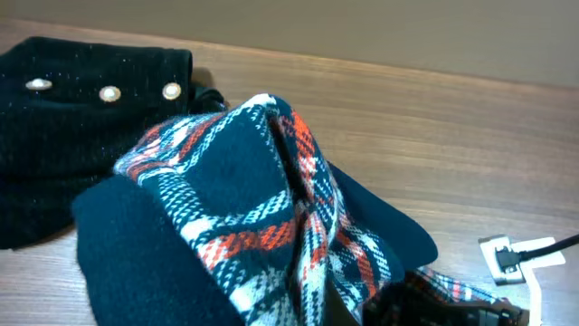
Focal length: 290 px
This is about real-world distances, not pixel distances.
distance point (19, 33) to point (474, 140) ... 722 millimeters.
point (240, 158) range from camera ... 89 millimeters.
more distant of point (474, 140) / point (49, 216) ... Point (474, 140).
